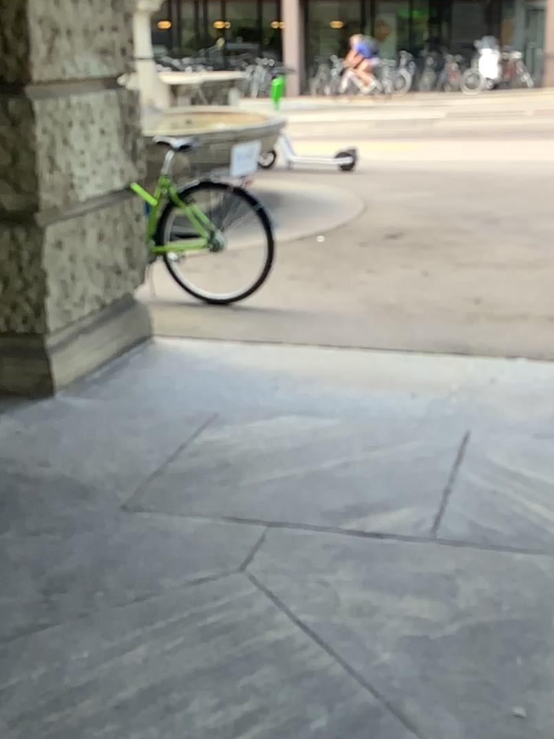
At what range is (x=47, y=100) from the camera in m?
4.40

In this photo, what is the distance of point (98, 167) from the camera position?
15.7 feet

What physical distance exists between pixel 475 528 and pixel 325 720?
1.03 meters

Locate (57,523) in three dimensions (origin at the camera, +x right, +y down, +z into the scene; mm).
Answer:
(-657, 460, 3363)

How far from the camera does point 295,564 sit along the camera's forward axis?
3.09 meters

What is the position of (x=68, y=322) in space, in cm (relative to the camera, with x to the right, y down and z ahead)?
(-89, -21, 467)

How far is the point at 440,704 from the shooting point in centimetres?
245

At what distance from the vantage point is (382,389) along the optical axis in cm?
456

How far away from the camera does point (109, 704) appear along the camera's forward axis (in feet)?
8.19

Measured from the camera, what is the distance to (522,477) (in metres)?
3.62

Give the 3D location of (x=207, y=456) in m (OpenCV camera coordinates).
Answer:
(-0.24, 0.30, 3.87)

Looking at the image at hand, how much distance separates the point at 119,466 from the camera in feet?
12.4

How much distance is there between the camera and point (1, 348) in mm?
4584
